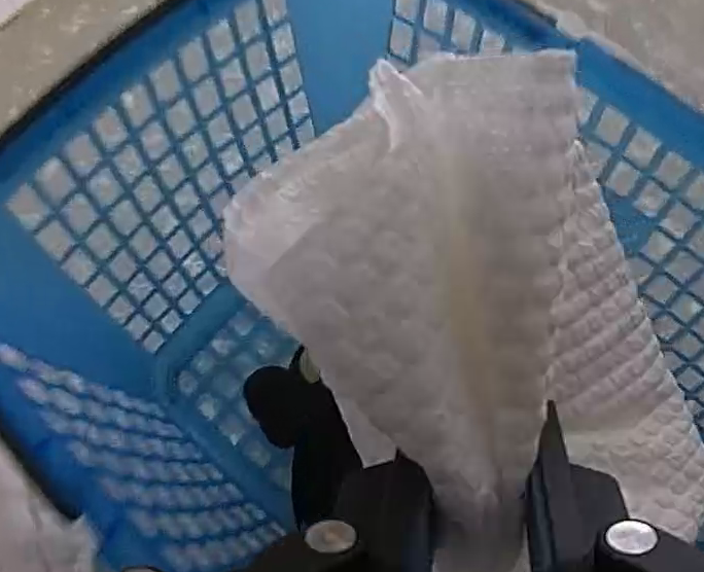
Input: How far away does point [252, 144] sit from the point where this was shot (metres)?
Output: 0.232 metres
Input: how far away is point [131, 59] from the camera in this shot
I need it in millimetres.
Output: 167 millimetres
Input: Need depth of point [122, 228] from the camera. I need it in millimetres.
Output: 201 millimetres
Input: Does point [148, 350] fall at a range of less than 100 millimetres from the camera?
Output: No
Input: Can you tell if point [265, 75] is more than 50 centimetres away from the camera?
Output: No
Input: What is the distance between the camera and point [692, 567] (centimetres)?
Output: 6.5 centimetres
